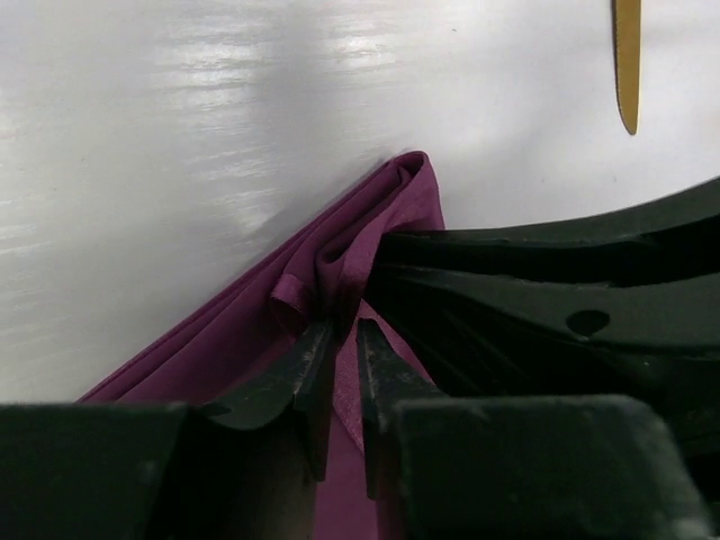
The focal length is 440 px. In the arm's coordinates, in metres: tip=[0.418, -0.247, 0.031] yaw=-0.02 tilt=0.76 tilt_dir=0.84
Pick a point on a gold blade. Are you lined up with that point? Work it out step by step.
Gold blade: at (626, 96)
Where the gripper would land if lowered vertically: (345, 324)
Offset right in the picture ≈ 0.171 m
Offset up in the picture ≈ 0.077 m
Picture right, in the arm's axes = (cos(yaw), sin(yaw)) = (cos(-0.02), sin(-0.02)) = (1.000, -0.020)
Picture up, in the arm's axes = (-sin(yaw), cos(yaw)) = (0.020, 1.000)
Move = offset right × picture right + offset up × picture up = 0.171 × (1.000, -0.020) + 0.077 × (0.020, 1.000) = (0.173, 0.074) m
Goal = tip + move = (0.418, -0.247) + (0.173, 0.074) = (0.591, -0.173) m
Distance to move = √(0.173² + 0.074²) = 0.188 m
Lined up (within 0.02 m)? 0.188 ≥ 0.02, so no
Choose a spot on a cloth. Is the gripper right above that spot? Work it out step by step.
Cloth: at (313, 278)
Where the gripper would land if lowered vertically: (345, 324)
Offset right in the picture ≈ -0.008 m
Offset up in the picture ≈ 0.017 m
Picture right, in the arm's axes = (cos(yaw), sin(yaw)) = (cos(-0.02), sin(-0.02)) = (1.000, -0.020)
Picture up, in the arm's axes = (-sin(yaw), cos(yaw)) = (0.020, 1.000)
Move = offset right × picture right + offset up × picture up = -0.008 × (1.000, -0.020) + 0.017 × (0.020, 1.000) = (-0.008, 0.017) m
Goal = tip + move = (0.418, -0.247) + (-0.008, 0.017) = (0.410, -0.230) m
Distance to move = √((-0.008)² + 0.017²) = 0.019 m
Lined up (within 0.02 m)? 0.019 < 0.02, so yes
